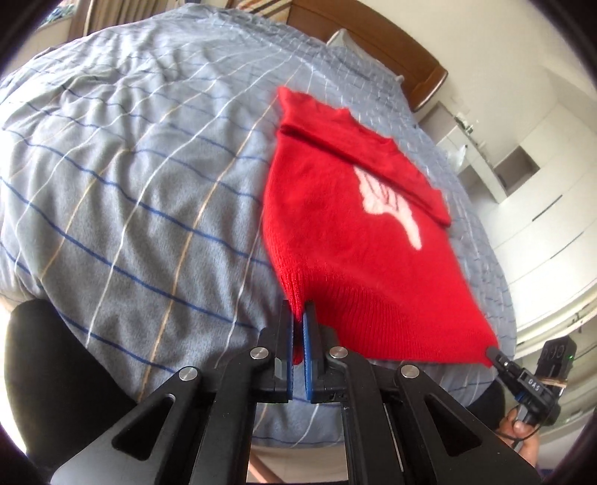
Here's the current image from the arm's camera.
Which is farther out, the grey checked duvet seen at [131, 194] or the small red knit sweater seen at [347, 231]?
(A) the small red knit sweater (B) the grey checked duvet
(A) the small red knit sweater

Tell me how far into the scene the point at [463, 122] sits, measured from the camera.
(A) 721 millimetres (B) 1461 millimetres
(B) 1461 millimetres

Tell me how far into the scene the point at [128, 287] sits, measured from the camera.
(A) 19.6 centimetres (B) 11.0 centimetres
(B) 11.0 centimetres

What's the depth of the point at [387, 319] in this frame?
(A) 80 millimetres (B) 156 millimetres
(B) 156 millimetres

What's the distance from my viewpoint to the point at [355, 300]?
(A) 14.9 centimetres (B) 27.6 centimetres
(A) 14.9 centimetres

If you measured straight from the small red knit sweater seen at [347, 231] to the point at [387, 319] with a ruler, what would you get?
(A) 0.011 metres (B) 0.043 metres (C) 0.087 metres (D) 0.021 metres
(C) 0.087 metres

